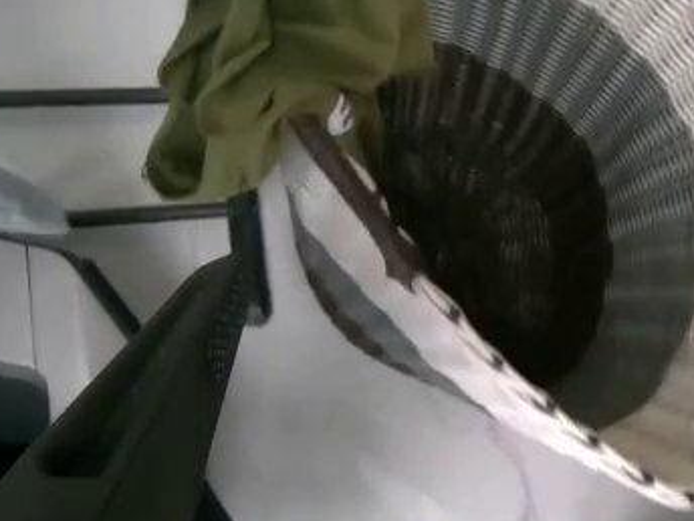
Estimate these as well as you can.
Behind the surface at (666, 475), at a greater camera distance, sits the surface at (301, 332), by 417 millimeters.
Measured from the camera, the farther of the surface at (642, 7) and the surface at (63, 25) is the surface at (63, 25).
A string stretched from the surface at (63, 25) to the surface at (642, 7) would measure 672 millimeters.
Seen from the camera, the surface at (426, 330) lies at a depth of 407 millimeters.
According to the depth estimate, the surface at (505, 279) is 759 millimeters from the camera.
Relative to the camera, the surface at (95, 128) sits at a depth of 830 millimeters.
